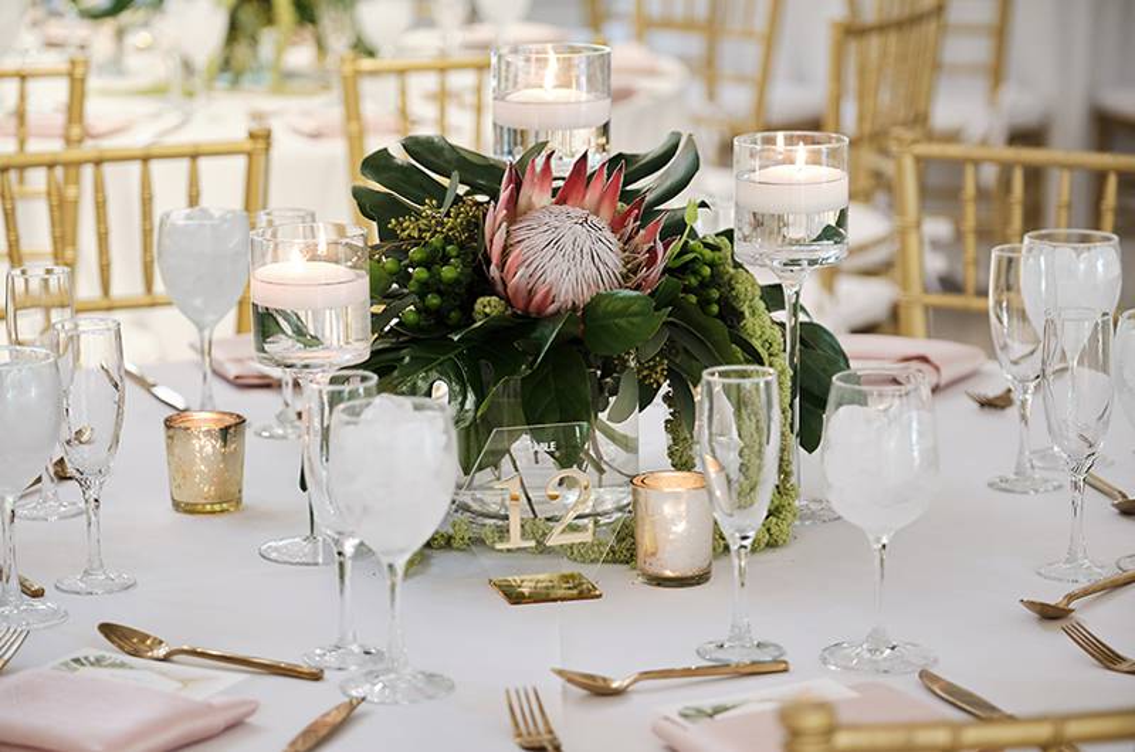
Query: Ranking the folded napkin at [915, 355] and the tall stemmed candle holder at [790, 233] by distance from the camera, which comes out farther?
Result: folded napkin
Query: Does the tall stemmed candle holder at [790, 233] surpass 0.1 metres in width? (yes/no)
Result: no
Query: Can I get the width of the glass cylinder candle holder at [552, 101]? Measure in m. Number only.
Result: 0.10
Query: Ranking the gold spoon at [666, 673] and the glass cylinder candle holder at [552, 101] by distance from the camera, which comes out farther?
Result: glass cylinder candle holder
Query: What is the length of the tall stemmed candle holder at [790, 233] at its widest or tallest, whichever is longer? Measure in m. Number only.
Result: 0.28
